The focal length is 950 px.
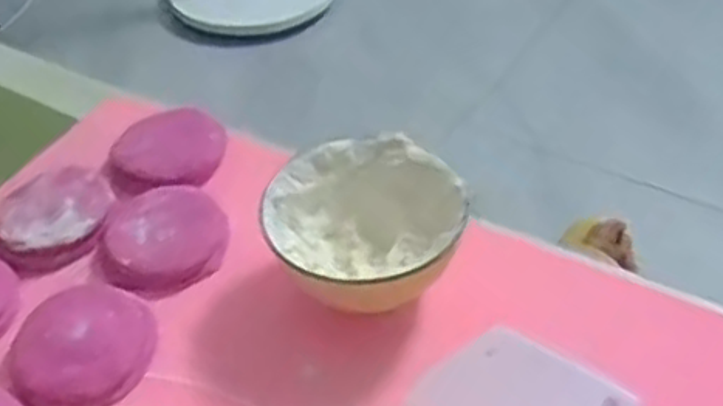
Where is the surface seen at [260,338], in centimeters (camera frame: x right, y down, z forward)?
(-5.7, 7.7, 54.0)

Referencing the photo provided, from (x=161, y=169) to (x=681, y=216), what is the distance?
2.864ft

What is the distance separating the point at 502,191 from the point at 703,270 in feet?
0.986

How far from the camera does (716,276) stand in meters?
1.291

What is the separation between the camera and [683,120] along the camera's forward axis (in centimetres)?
162.8

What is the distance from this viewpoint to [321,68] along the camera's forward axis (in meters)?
1.612

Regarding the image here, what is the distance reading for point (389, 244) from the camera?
57.3 cm

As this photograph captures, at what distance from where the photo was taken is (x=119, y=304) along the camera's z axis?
0.556m

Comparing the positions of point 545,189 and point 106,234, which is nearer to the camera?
point 106,234

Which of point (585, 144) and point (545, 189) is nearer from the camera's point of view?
point (545, 189)

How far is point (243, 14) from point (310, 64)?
0.456ft

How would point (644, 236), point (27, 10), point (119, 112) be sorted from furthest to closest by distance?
point (27, 10) → point (644, 236) → point (119, 112)

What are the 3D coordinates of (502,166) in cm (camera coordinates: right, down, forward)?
(20.6, -5.3, 138.7)

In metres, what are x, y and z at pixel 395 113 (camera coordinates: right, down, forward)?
(0.058, -0.151, 1.605)

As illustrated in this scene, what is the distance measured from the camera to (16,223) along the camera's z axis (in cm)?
60.1

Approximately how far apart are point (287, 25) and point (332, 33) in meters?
0.080

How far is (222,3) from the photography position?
5.220 feet

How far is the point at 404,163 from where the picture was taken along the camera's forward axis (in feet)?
1.841

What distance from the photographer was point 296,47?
5.267 feet

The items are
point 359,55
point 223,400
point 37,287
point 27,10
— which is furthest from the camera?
point 27,10

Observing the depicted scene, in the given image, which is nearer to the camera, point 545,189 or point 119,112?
point 119,112

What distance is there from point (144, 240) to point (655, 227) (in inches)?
35.83

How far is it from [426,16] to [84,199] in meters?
1.009
